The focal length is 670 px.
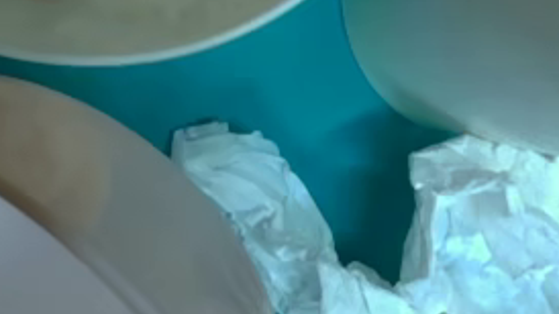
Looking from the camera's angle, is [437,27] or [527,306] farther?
[527,306]

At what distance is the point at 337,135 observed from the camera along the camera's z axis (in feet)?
0.582

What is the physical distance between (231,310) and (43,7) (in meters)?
0.075

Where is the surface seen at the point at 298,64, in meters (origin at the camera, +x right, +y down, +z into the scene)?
(0.005, -0.023, 0.170)

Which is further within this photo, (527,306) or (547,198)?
(527,306)

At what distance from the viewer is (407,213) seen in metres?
0.189

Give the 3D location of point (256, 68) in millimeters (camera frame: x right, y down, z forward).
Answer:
(-6, -21, 167)

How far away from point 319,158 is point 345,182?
0.011m

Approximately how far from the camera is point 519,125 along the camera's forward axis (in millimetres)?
130

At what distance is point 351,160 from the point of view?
7.10 inches

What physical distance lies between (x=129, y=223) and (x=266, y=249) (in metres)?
0.083

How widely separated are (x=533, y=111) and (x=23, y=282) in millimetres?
98

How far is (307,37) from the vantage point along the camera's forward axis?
0.169 metres

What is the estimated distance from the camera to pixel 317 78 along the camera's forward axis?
0.172 metres

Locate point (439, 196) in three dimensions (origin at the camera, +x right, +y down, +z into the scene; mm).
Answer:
(34, 9, 142)

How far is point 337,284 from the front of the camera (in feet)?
0.504

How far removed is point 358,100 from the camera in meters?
0.177

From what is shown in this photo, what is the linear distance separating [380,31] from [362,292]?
6.1cm

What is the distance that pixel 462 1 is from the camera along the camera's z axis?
0.130 m

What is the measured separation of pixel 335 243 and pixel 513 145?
0.200ft
